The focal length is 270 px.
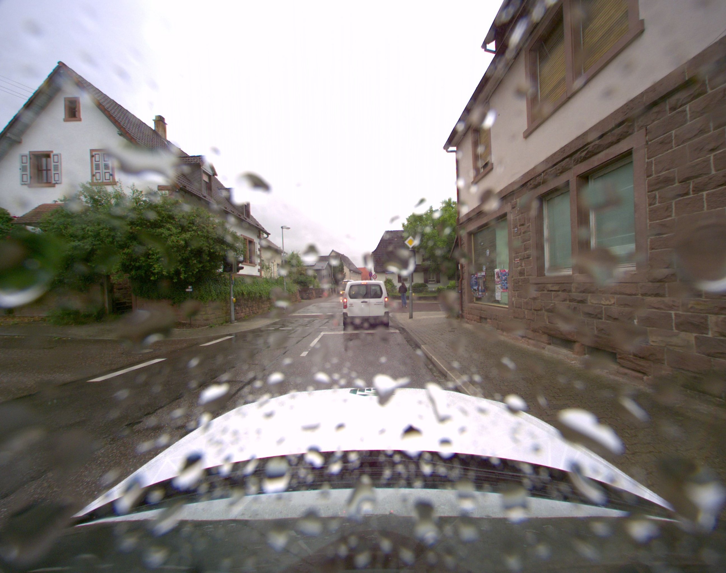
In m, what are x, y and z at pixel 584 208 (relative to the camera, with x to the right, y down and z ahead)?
(3.63, -1.27, 4.56)

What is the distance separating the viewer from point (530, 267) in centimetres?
591

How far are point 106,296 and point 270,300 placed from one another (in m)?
8.45

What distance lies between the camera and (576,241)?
462 cm

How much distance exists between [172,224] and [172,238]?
4.37 feet

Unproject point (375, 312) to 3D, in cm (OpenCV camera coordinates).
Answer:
(28, 103, 1009)

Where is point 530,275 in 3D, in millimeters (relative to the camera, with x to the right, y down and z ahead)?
(3544, -202, 5928)

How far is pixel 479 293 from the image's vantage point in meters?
8.95

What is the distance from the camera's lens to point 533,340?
5.78 meters

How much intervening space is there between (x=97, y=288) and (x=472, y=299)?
48.2ft

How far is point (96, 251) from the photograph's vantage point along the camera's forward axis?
9051 mm

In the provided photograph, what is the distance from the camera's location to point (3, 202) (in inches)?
497

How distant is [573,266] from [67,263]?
44.5 ft

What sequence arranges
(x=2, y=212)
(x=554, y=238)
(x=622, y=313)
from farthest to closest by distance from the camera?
(x=2, y=212)
(x=554, y=238)
(x=622, y=313)

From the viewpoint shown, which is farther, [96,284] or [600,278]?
[96,284]

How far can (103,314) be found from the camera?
10988 millimetres

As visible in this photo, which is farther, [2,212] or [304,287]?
[304,287]

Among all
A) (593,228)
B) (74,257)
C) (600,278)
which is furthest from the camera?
(74,257)

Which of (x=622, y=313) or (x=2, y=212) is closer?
(x=622, y=313)

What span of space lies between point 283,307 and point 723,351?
67.2 ft

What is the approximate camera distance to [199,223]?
10.7 metres

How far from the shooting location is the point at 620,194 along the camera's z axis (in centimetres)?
403

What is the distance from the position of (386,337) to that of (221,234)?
24.8 feet
